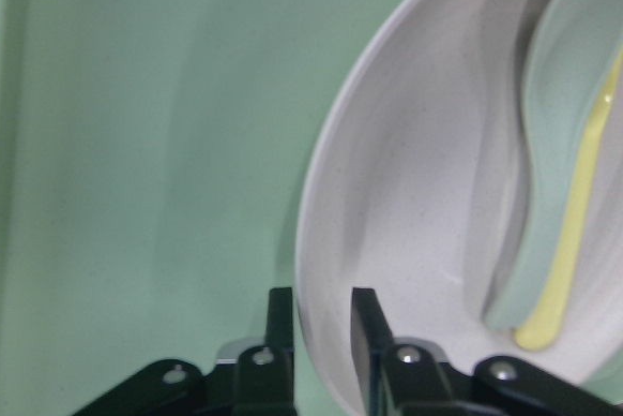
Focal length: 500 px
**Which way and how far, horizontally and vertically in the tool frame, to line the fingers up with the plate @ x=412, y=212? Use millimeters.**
right by 33 and up by 28

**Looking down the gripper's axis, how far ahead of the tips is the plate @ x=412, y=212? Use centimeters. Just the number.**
3

